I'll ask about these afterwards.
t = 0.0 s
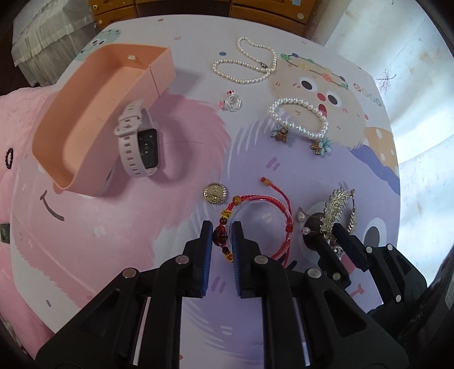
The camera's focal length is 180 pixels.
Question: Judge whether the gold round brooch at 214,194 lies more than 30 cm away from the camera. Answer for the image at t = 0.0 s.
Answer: Nope

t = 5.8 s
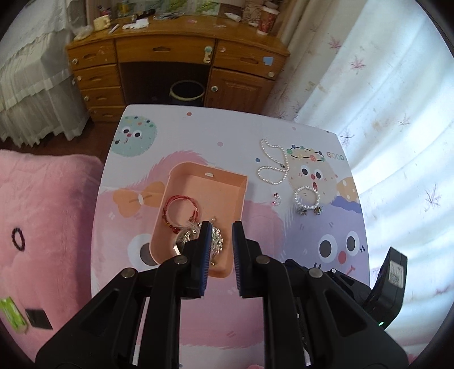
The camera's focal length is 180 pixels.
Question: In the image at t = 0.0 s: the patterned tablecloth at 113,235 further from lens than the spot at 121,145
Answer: Yep

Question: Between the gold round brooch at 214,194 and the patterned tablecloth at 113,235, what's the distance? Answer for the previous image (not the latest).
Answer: Close to 11.1 cm.

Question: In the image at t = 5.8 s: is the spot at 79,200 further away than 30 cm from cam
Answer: Yep

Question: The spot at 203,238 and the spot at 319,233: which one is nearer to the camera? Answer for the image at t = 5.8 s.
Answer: Closer: the spot at 203,238

